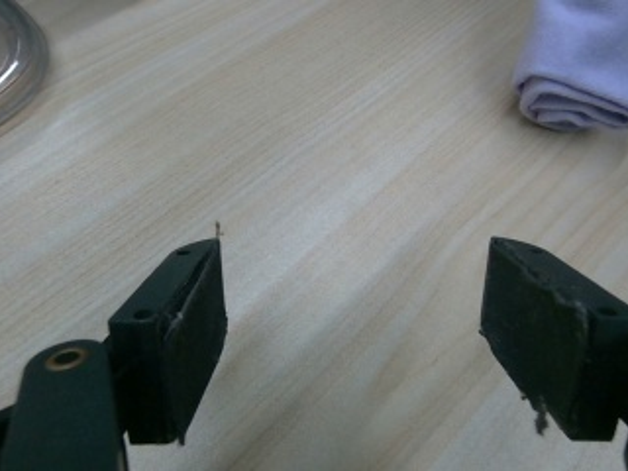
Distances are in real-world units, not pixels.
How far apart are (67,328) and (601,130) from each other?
20.2 centimetres

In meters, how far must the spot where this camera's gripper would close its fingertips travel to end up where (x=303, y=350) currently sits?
0.03

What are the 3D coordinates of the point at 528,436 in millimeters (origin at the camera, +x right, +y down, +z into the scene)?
(57, 54, 111)

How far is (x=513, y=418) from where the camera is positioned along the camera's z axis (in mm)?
113

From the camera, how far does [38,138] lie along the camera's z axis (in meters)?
0.15

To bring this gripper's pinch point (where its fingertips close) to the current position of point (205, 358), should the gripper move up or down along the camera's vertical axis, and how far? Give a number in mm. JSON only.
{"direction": "down", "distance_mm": 18}

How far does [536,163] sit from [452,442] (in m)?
0.10

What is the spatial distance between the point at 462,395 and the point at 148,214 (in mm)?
108

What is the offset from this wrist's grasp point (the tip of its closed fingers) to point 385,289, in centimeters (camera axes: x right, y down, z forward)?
(1.0, 1.0, 1.7)

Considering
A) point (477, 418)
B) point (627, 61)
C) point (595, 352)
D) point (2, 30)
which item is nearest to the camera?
point (595, 352)

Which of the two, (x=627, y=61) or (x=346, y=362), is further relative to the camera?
(x=627, y=61)

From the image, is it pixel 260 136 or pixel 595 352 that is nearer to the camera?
pixel 595 352

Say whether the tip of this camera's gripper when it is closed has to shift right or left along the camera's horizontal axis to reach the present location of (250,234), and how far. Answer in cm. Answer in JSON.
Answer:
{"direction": "left", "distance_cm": 3.2}

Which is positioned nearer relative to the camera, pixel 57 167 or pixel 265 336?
pixel 265 336

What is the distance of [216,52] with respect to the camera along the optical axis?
0.564 ft

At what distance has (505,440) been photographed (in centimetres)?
11.1

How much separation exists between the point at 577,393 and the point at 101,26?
202mm

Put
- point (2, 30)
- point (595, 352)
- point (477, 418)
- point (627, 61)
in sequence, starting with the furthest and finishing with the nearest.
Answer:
point (2, 30) > point (627, 61) > point (477, 418) > point (595, 352)

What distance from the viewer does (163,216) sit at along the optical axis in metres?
0.14

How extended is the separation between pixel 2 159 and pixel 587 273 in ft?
0.64

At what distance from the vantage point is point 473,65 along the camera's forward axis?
7.05 inches

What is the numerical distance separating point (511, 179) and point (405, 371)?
3.22 inches

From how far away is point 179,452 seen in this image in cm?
10.5

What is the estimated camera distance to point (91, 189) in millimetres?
139

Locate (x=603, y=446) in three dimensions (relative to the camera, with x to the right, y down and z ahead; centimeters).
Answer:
(7.5, 5.4, 10.8)

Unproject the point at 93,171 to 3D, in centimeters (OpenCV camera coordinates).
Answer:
(-7.4, -2.1, 14.2)

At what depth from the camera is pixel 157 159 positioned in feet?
0.48
